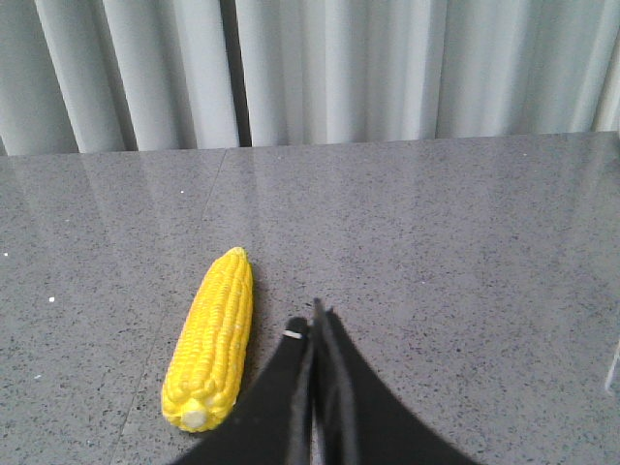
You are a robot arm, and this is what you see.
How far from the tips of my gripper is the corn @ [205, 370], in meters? about 0.196 m
